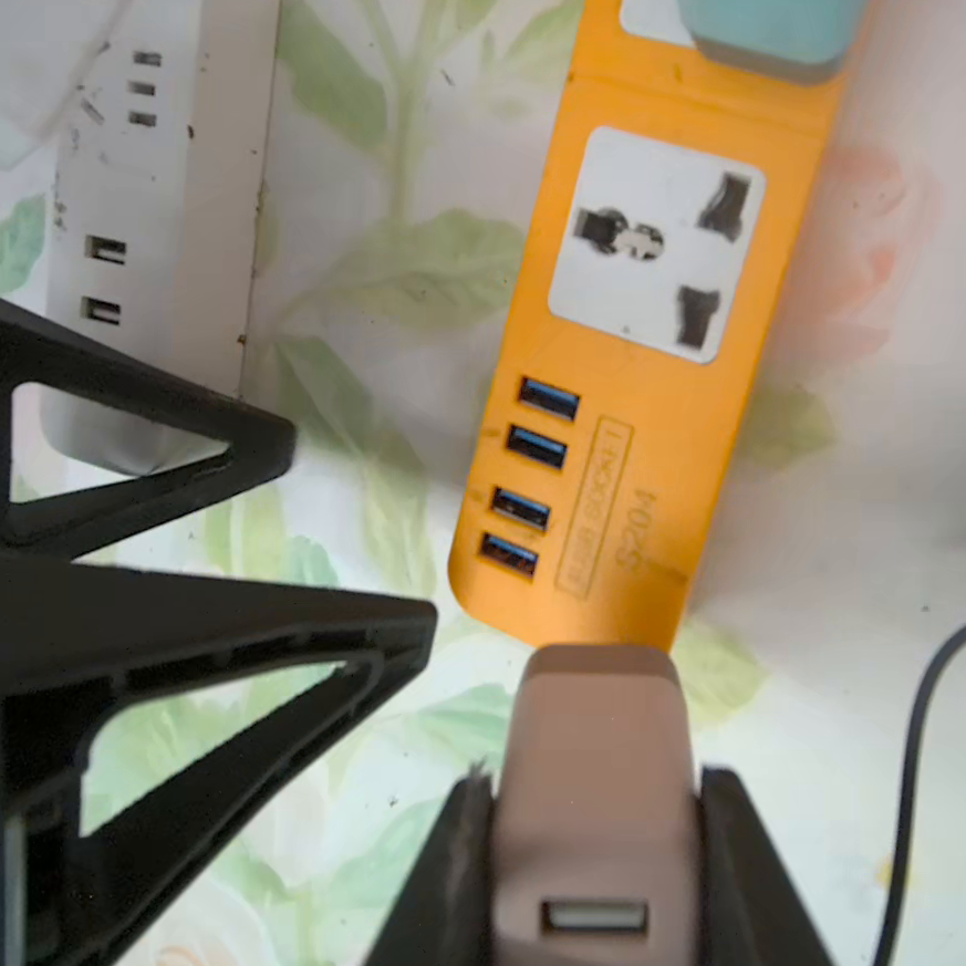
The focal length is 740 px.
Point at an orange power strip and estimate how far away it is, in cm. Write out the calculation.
Pixel: (682, 159)
Edge pixels: (545, 173), (796, 235)
Apparent size = √((796 - 545)² + (235 - 173)²) = 259 px
Real size ≈ 4.9 cm
Distance = focal length · real size / apparent size = 740 · 4.9 / 259 = 14.0 cm
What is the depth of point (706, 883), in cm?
7.6
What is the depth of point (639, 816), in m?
0.079
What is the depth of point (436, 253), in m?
0.187
